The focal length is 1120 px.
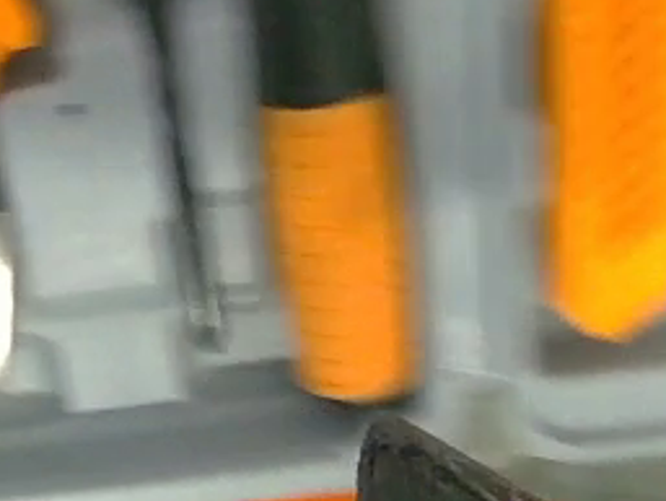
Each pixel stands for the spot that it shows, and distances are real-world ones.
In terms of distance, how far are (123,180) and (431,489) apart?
84 mm

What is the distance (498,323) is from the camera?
198 millimetres

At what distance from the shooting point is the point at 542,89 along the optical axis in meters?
0.183

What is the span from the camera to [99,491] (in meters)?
0.212

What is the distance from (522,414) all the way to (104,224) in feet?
0.260

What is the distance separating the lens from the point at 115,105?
0.177 metres

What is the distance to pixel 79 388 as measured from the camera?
0.693 ft

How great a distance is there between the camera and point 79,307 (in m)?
0.199

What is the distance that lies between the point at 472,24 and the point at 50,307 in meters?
0.085

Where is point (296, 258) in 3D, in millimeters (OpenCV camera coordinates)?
(-6, 1, 188)

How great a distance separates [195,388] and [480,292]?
59 millimetres

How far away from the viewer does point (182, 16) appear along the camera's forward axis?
173 mm

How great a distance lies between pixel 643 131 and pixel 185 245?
0.240ft

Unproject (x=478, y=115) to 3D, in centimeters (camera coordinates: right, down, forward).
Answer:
(2.1, -2.1, 18.3)

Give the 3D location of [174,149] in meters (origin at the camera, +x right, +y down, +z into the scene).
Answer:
(-0.026, -0.016, 0.182)

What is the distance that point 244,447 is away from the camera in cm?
21.5

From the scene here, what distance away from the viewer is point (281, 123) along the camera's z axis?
0.587ft
